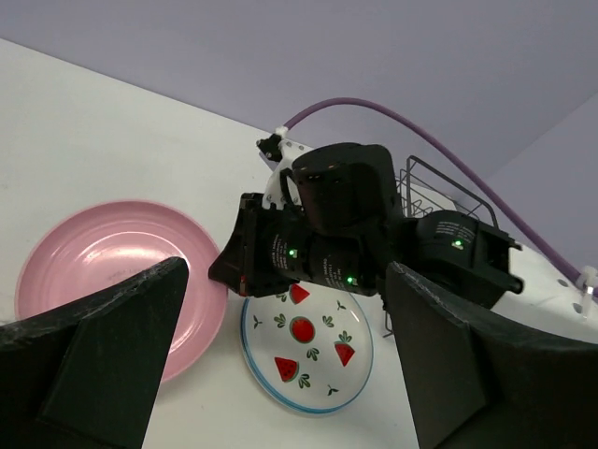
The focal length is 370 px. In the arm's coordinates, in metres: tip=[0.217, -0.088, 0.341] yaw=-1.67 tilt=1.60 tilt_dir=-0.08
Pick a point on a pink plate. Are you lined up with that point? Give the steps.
Pink plate: pixel (108, 242)
Spot straight below the gripper: (129, 430)
Error right in the picture ~ -0.084 m
Error up in the picture ~ 0.178 m
Picture right, in the arm's axes = (cos(yaw), sin(yaw)) = (cos(-1.67), sin(-1.67)) = (-0.099, -0.995)
Picture up, in the arm's axes = (-sin(yaw), cos(yaw)) = (0.995, -0.099)
Move = error right * picture right + error up * picture up = -0.084 * (-0.099, -0.995) + 0.178 * (0.995, -0.099) = (0.185, 0.066) m
New position = tip + move = (0.217, -0.088) + (0.185, 0.066) = (0.402, -0.022) m
Distance to move = sqrt(0.185**2 + 0.066**2) = 0.196 m
Lined up (within 0.02 m)? 0.196 >= 0.02, so no
